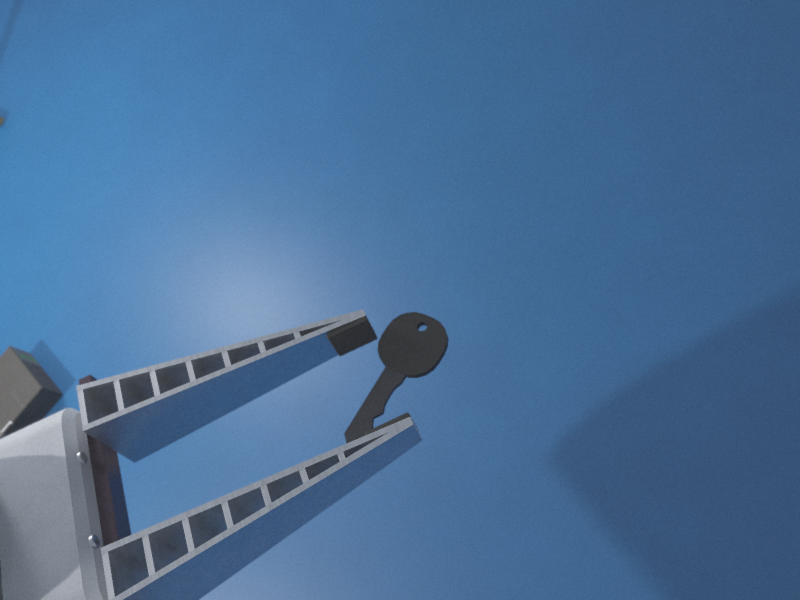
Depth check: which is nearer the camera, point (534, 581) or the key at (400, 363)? The key at (400, 363)
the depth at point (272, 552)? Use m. 0.595 m
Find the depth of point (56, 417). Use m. 0.291 m
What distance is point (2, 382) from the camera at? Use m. 0.724 m
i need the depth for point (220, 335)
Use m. 0.688 m
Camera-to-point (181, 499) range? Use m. 0.642 m
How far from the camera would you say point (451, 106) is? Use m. 0.689 m
